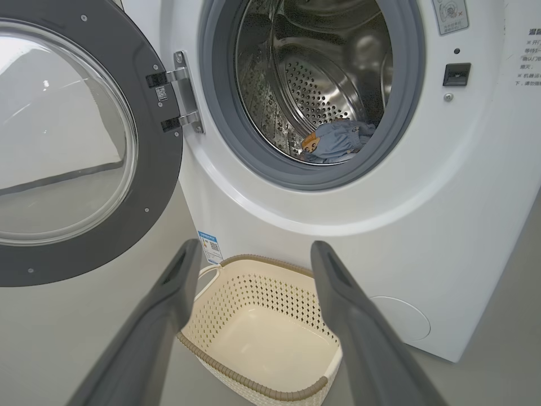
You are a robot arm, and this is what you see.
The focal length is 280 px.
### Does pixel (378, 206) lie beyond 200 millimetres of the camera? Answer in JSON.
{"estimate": true}

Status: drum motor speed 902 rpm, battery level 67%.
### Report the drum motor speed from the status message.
902 rpm

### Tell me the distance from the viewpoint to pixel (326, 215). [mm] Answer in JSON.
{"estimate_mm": 469}

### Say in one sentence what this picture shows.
Two gripper fingers are over an empty cream basket in front of an open white washing machine with a bit of cloth in its drum.

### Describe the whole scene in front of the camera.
A white front-loading washing machine stands with its round door swung open to the left, and a bluish-grey piece of fabric with an orange patch lies inside the metal drum. Below it, an empty cream-coloured basket with a tan rim sits on a grey floor. Two dark gripper fingers reach in from the bottom of the view.

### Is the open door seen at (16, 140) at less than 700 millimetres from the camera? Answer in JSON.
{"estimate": true}

